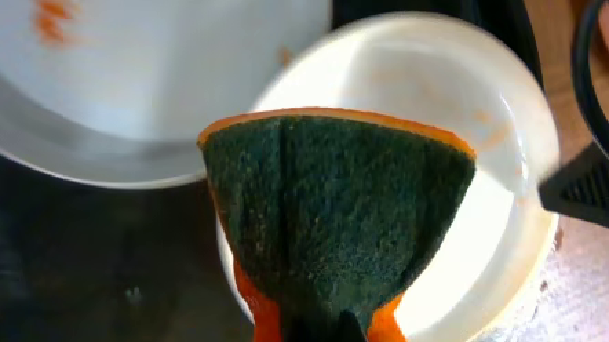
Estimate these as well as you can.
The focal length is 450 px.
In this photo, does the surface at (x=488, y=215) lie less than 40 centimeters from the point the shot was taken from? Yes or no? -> Yes.
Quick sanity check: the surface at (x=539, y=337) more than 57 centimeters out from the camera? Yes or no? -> No.
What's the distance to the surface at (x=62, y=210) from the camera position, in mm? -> About 213 millimeters.
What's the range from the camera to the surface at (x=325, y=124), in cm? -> Roughly 8.9 centimeters from the viewpoint.
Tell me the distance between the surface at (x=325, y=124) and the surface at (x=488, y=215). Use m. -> Best guess: 0.208 meters.
